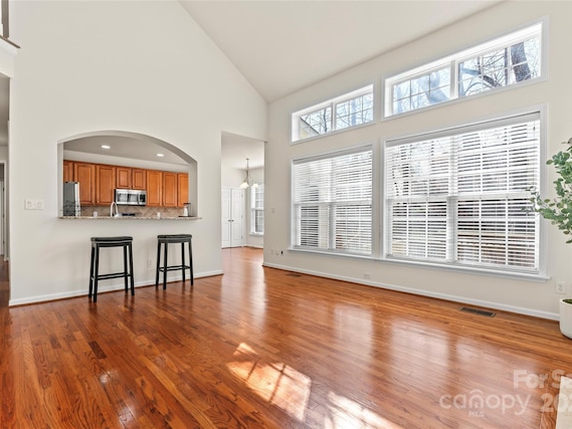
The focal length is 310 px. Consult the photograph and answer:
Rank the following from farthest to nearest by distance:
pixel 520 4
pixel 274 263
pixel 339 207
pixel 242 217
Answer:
1. pixel 242 217
2. pixel 274 263
3. pixel 339 207
4. pixel 520 4

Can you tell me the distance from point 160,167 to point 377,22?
259 inches

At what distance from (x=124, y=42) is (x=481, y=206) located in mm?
5306

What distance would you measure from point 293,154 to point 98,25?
3483 mm

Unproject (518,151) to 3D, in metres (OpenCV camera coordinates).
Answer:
(2.56, -0.70, 3.28)

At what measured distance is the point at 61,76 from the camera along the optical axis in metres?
3.98

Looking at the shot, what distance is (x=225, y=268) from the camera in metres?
6.23

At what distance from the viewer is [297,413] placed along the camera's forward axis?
1627 mm

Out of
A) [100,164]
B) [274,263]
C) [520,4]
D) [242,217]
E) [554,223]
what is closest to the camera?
[554,223]

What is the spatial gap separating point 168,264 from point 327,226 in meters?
2.74

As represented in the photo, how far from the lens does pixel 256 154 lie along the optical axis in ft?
26.8

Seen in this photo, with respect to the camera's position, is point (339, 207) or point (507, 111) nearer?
point (507, 111)

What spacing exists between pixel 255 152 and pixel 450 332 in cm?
621

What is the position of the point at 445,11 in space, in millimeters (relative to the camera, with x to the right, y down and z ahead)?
(1936, -2456, 3629)

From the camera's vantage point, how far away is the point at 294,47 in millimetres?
4963

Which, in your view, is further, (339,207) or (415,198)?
(339,207)

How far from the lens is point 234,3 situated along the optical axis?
15.2ft

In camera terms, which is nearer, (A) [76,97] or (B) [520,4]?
(B) [520,4]

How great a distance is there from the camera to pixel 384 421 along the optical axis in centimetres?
155

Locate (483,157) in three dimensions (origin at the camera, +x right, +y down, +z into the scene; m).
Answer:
(2.33, -0.68, 3.53)

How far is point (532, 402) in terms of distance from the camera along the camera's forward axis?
1685mm

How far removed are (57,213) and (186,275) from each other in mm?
1996

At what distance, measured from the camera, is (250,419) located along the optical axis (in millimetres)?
1581
